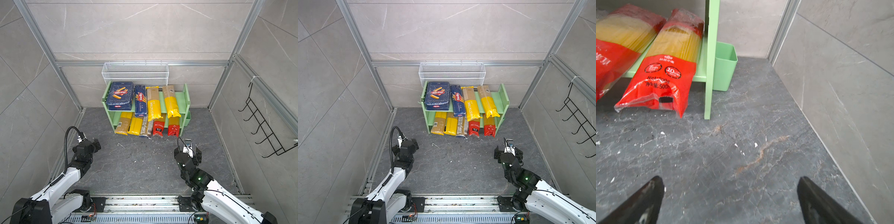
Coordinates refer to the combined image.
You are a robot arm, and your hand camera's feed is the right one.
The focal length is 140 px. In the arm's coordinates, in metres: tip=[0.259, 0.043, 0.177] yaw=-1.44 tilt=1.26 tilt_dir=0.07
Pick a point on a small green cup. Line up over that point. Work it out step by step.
Small green cup: at (724, 65)
Going straight down, the gripper lands at: (709, 221)
Error right in the image ≈ 0.002 m
Error up in the image ≈ 0.273 m
Image right, in the arm's axes = (cos(yaw), sin(yaw)) = (cos(-1.44), sin(-1.44)) = (0.130, -0.991)
Image up, in the arm's axes = (-sin(yaw), cos(yaw)) = (0.991, 0.130)
Move = error right * image right + error up * image up = 0.002 * (0.130, -0.991) + 0.273 * (0.991, 0.130) = (0.271, 0.034) m
Target = tip + move = (0.259, 0.043) + (0.271, 0.034) = (0.530, 0.077) m
Length of the move = sqrt(0.271^2 + 0.034^2) = 0.273 m
Lined up already (within 0.02 m)? 0.273 >= 0.02, so no
